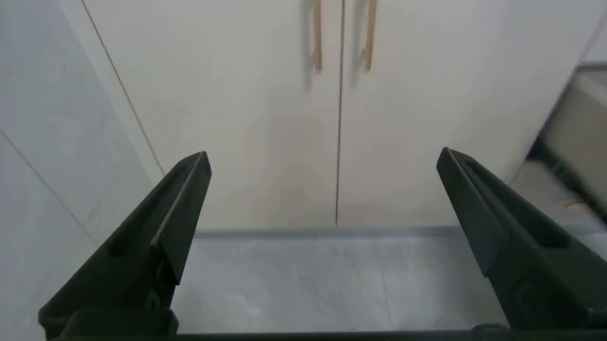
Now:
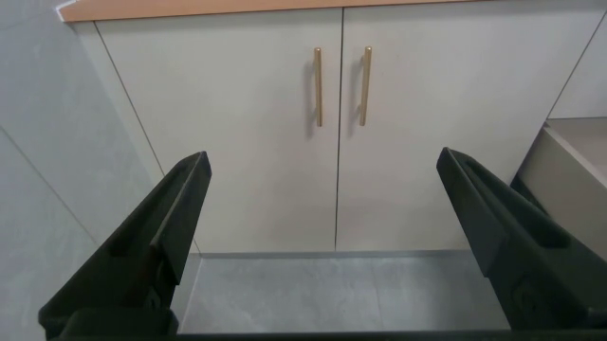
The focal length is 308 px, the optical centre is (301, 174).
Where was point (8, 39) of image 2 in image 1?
out of view
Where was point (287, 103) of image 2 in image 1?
[283, 47]
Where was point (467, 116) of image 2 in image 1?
[485, 62]
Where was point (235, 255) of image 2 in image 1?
[229, 234]
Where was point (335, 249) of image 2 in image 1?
[336, 226]
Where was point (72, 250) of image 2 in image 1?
[34, 205]
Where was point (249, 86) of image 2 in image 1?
[240, 26]
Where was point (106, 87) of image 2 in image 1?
[79, 28]
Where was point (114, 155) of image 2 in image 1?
[89, 107]
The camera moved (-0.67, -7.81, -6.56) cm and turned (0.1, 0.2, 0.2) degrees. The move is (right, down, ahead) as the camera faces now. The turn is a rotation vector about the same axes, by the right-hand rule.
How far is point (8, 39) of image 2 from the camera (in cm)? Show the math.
Same point in image 1: out of view, so can't triangulate
Depth ≈ 40.2 cm
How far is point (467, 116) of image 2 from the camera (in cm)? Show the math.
Same point in image 1: (485, 62)
Lens distortion: small
With the camera's turn undone = (485, 62) rotated by (-0.1, -0.2, -0.2) degrees = (483, 62)
Shift in y = 62 − 116 = -54 px
Pixels from centre = 62 − 174 = -112 px
Depth = (focal length × move down − pixels from centre × move ahead) ÷ shift = (308 × (-7.81) − (-112) × (-6.56)) ÷ (-54) = (-2405.48 − 734.72) ÷ (-54) = -3140.2 ÷ (-54) = 58.2 cm
